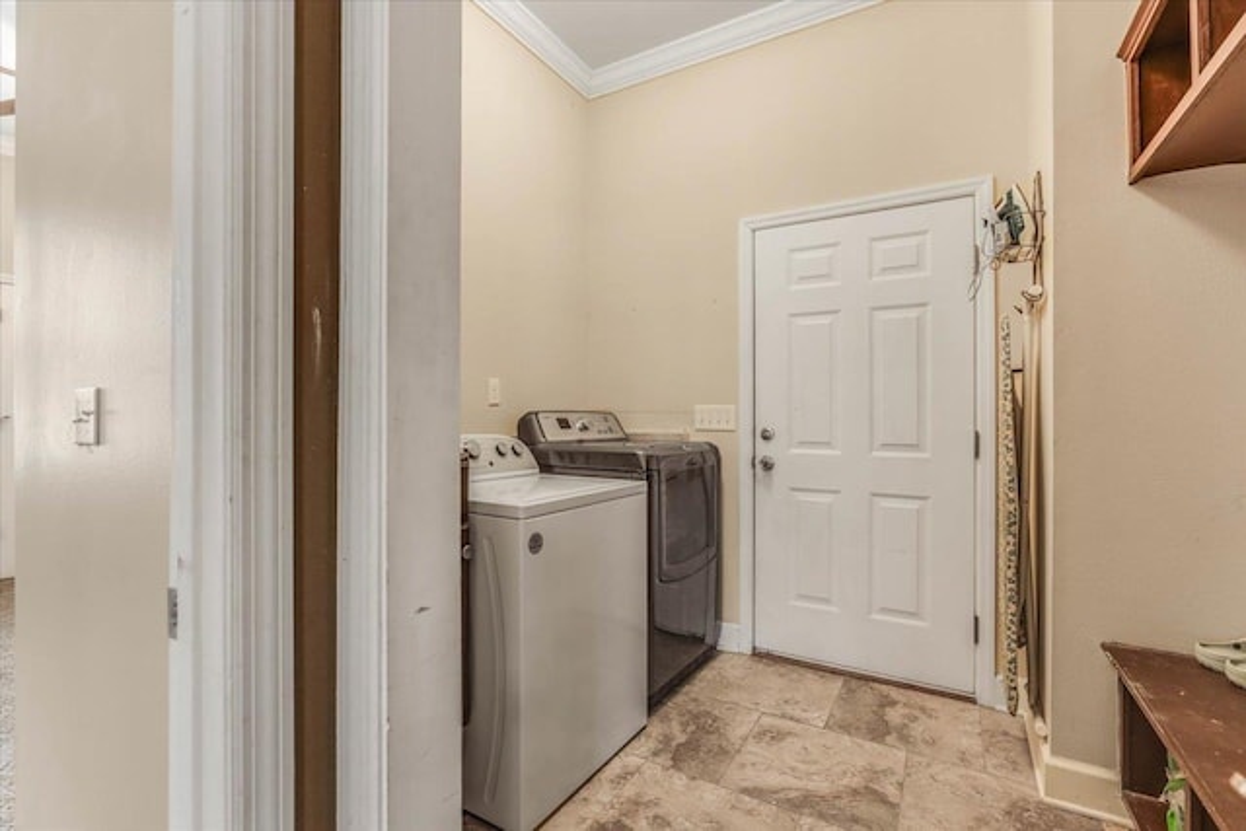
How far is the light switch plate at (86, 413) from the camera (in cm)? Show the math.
Edges: (86, 387), (86, 446)
Physical size ~ 9.3 cm
Size in pixels = 446 - 387 = 59 px
Focal length ~ 580 px
Depth = focal length * physical size / size in pixels = 580 * 9.3 / 59 = 91.4 cm
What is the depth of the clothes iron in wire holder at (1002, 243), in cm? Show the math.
Edges: (1039, 172), (1034, 291)
Physical size ~ 37.1 cm
Size in pixels = sqrt((1039 - 1034)**2 + (291 - 172)**2) = 119 px
Depth = focal length * physical size / size in pixels = 580 * 37.1 / 119 = 180.8 cm
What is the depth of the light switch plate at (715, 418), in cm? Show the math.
Edges: (693, 418), (736, 418)
Physical size ~ 19.8 cm
Size in pixels = 736 - 693 = 43 px
Depth = focal length * physical size / size in pixels = 580 * 19.8 / 43 = 267.1 cm
